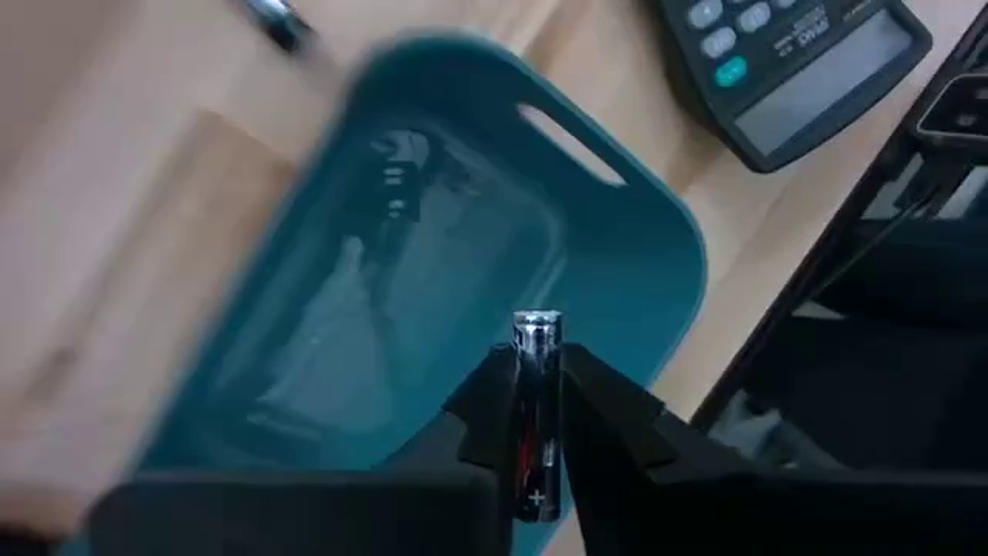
Question: Sideways move to line up with the bin located at column 309, row 278, please. No need to be exact.
Answer: Left: 9cm

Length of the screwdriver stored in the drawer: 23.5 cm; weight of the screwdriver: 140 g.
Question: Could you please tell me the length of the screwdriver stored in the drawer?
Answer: The screwdriver is 23.5 cm long.

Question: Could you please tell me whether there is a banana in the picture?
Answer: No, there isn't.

Question: Is the bin located at column 309, row 278 still farther away than 20cm along the line the tool tip is pointing? Yes or no?
Answer: No

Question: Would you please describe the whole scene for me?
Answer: A black gripper holds a battery upright above a teal tray with a cut-out handle, which rests on a light wooden surface. A dark calculator lies near the top right, and some dark equipment is visible along the right side. Parts of the view are blurred, especially on the left.

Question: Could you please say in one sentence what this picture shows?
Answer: A gripper is holding a battery over a teal tray on a wooden surface, with a calculator nearby.

